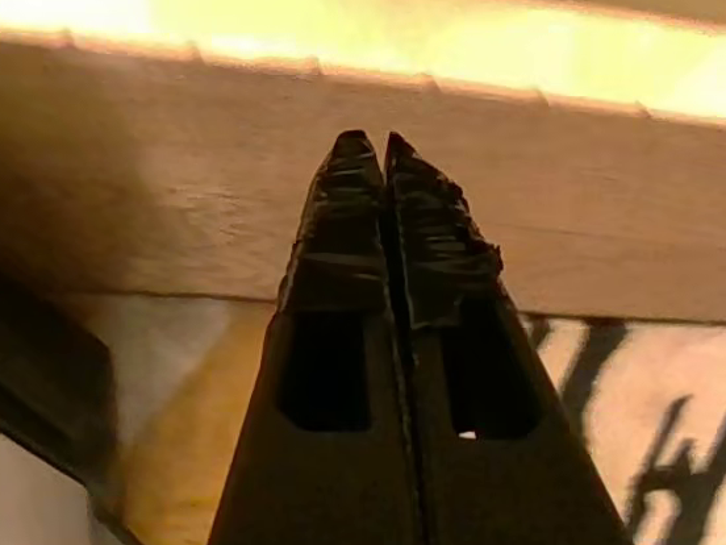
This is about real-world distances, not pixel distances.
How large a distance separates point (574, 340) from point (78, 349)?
41.2 centimetres

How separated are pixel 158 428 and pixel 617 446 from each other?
42.6 centimetres

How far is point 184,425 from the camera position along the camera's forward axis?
0.725m

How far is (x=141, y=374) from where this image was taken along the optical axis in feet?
2.260

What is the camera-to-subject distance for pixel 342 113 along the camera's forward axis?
59.2 cm

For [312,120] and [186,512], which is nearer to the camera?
[312,120]

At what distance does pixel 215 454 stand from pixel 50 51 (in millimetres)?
381

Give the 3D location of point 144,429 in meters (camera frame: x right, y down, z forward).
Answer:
(-0.188, 0.134, 0.722)

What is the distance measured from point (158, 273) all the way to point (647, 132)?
385mm

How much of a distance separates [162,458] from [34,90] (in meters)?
0.347

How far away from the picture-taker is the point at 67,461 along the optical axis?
436 mm

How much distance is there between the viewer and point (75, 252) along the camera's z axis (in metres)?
0.620

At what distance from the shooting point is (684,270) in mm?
725

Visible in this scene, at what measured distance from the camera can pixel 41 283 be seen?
63.3cm

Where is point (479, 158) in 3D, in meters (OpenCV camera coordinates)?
(0.085, -0.085, 0.632)

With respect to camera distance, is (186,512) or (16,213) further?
(186,512)

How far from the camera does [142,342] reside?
0.673 metres

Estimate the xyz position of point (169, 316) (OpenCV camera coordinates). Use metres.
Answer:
(-0.154, 0.034, 0.662)

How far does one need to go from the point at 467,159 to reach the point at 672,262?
0.691ft

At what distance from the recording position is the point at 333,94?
0.584 meters
